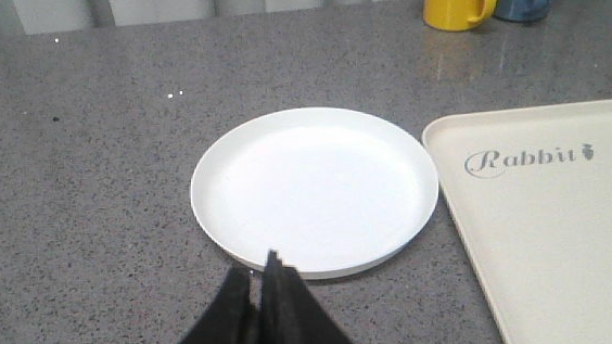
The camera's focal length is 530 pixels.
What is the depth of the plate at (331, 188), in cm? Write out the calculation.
Real span ≈ 18.1 cm
Edge pixels: (190, 193), (437, 193)
Apparent span = 437 - 190 = 247 px
Depth = focal length * real span / apparent span = 530 * 18.1 / 247 = 38.8 cm
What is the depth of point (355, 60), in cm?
57.0
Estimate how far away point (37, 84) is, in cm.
59.9
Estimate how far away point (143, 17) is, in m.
0.682
